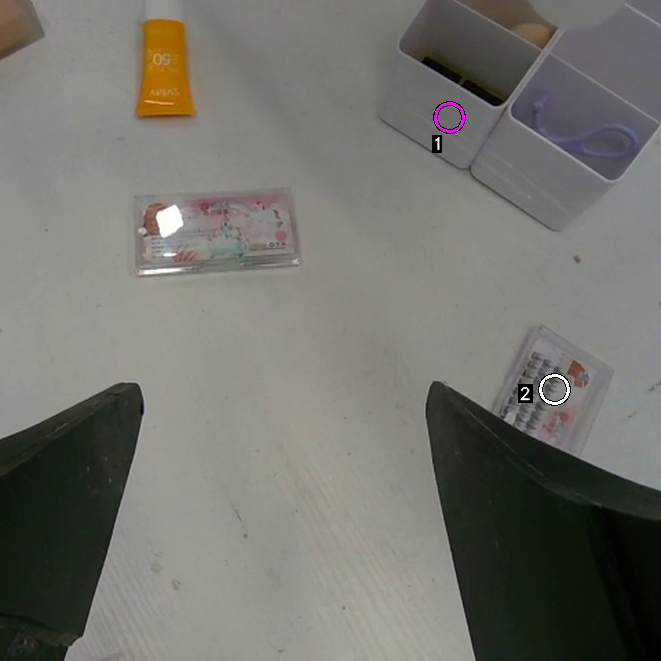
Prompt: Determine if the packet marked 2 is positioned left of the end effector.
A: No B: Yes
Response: A

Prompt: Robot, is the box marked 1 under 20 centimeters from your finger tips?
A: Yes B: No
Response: B

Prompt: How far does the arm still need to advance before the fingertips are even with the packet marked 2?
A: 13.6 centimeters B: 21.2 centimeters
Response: A

